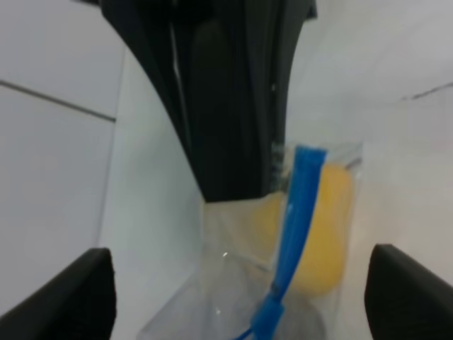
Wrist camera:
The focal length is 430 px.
the black wedge at (234, 106) distance from viewpoint - 5.0 inches
the yellow fruit at (330, 227) depth value - 10.7 inches
the black wedge at (234, 106) offset above or below gripper aim (wrist camera) - up 1.8 inches
the yellow fruit at (330, 227) sideways distance from gripper - right 2.4 inches
